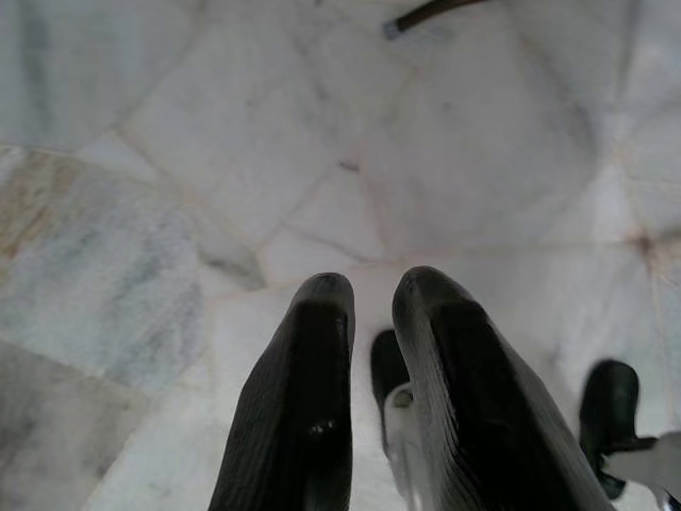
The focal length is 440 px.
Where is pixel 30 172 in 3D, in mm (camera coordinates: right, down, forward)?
(-548, -140, 746)

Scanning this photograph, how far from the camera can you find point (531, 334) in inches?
25.40

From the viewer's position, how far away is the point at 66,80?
2.670ft

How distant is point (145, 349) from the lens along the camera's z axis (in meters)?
0.685

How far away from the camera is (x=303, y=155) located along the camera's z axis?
0.690 metres

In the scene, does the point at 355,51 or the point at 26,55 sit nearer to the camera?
the point at 355,51

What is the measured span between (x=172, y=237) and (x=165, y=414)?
0.919 feet

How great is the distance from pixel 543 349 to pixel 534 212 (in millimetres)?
208

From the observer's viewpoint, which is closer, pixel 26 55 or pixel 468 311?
pixel 468 311

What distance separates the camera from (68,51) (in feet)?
2.721

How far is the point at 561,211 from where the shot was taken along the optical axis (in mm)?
658

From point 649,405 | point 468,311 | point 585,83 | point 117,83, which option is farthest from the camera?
point 117,83

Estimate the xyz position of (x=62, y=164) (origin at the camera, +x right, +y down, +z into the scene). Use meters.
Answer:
(-0.491, -0.154, 0.744)

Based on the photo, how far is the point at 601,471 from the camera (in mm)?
606

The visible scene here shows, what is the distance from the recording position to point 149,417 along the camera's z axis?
67.8cm

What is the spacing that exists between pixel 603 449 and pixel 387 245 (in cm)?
42.1

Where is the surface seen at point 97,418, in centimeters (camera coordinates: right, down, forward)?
(-39.6, 26.5, 68.4)

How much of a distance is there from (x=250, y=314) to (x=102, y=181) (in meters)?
0.342

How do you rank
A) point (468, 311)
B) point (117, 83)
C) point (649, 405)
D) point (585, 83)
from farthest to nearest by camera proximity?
point (117, 83), point (585, 83), point (649, 405), point (468, 311)

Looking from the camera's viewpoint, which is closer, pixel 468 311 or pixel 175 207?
pixel 468 311

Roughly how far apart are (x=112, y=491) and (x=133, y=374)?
7.34 inches

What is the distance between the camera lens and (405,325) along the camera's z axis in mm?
88

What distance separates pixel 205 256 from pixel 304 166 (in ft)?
0.698
